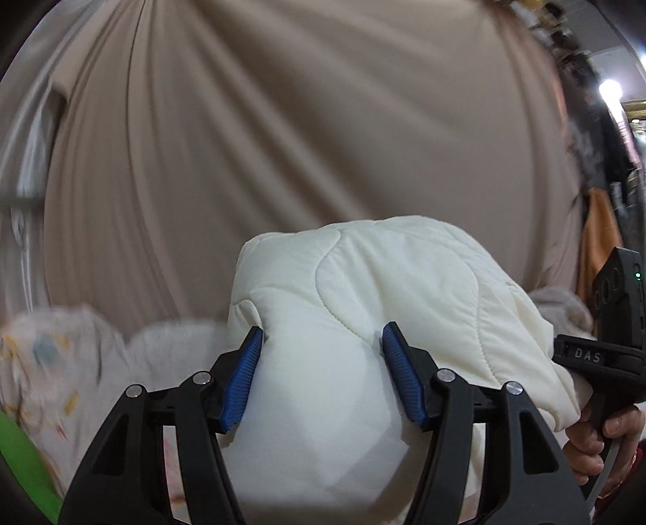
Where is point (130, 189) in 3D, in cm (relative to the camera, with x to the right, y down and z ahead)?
(-38.8, -15.2, 37.7)

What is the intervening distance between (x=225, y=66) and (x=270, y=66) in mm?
82

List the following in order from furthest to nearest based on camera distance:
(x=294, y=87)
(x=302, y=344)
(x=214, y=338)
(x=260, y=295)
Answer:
(x=214, y=338) > (x=294, y=87) > (x=260, y=295) > (x=302, y=344)

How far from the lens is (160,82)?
0.963 feet

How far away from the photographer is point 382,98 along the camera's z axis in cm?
36.6

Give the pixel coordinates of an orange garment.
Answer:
(598, 242)

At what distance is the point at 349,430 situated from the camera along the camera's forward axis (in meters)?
0.084

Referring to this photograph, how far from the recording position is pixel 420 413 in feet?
0.215

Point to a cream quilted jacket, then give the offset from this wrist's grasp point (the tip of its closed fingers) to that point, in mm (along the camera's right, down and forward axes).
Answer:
(363,303), offset (23, -14, 0)

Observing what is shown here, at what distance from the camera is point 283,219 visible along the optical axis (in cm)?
42.3

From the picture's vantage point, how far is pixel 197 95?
322 millimetres

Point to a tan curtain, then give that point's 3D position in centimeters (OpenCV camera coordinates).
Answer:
(303, 121), at (-3.1, -23.8, 36.6)

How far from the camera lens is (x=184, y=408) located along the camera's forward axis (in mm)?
57

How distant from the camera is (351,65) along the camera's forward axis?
332mm

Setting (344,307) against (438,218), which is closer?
(344,307)

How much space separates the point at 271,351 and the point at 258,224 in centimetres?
34.6

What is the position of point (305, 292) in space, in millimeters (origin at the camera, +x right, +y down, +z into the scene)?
(-9, 15, 133)

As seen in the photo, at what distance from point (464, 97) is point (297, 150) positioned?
38.6 cm

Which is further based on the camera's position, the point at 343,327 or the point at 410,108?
the point at 410,108

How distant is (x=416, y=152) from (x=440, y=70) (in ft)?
0.680
